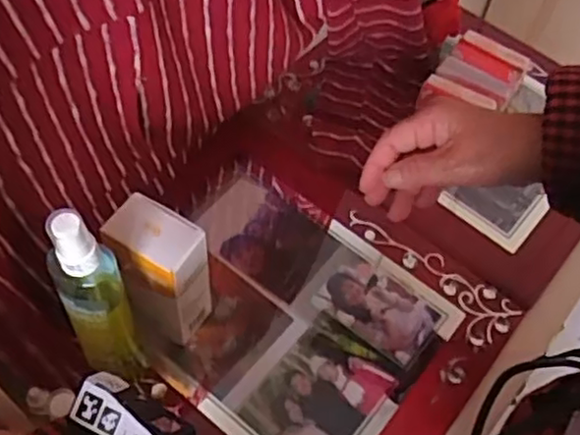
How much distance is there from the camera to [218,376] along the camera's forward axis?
1.808ft

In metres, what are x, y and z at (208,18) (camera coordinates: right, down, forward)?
(-0.063, -0.156, 0.527)

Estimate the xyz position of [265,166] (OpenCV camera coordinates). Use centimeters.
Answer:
(-2.4, -5.0, 66.2)

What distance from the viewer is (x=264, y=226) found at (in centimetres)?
62.5

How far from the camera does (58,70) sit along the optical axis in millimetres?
447

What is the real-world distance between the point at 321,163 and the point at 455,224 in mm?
142

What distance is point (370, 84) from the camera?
71.4cm

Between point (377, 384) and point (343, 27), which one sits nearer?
point (377, 384)

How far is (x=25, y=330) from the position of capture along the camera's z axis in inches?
18.62

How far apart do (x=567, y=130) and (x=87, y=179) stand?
13.97 inches

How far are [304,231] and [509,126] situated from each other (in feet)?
0.834

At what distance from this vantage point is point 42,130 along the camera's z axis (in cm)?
46.0

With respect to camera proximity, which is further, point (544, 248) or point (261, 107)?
point (261, 107)

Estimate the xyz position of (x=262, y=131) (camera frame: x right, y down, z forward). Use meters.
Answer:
(-0.027, -0.086, 0.667)

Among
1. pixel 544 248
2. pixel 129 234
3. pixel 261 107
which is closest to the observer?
pixel 129 234

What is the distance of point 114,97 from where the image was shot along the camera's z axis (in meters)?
0.500

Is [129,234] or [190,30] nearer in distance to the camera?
[129,234]

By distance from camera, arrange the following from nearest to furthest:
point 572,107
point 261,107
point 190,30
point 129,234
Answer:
point 572,107
point 129,234
point 190,30
point 261,107

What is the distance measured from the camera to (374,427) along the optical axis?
534 mm

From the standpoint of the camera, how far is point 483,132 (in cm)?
42.0

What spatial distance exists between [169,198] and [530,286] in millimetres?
348

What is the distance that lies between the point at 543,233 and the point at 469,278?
3.40 inches

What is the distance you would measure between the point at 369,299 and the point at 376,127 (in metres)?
0.195
